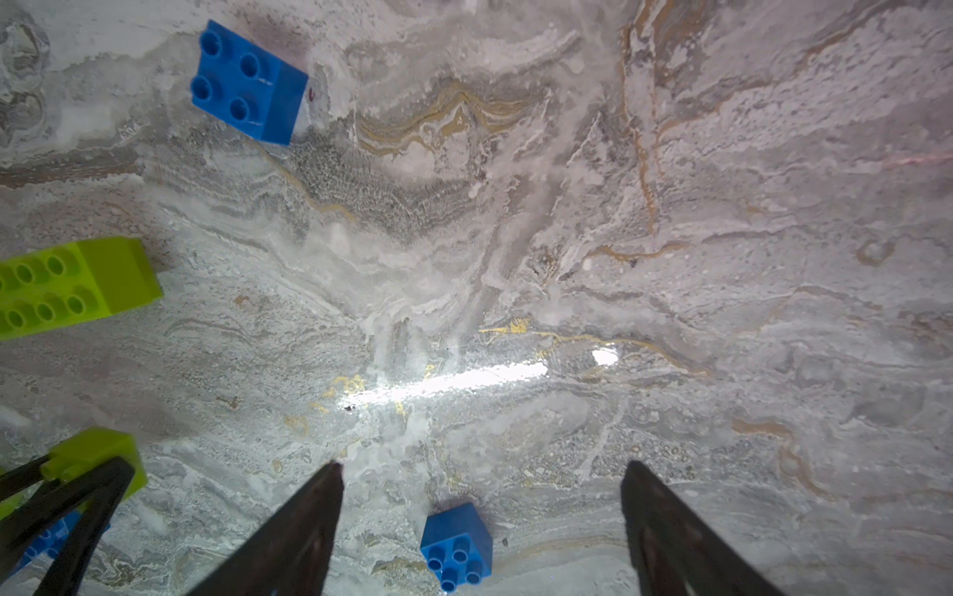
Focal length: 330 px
find the forward offset of the blue brick at (457,546) from the fingertips along the gripper's pointing direction
Answer in centimetres. 4.5
The gripper should point straight at the blue brick at (457,546). How far must it move in each in-plane direction (centimetres)? 1.2 to the left and 11.4 down
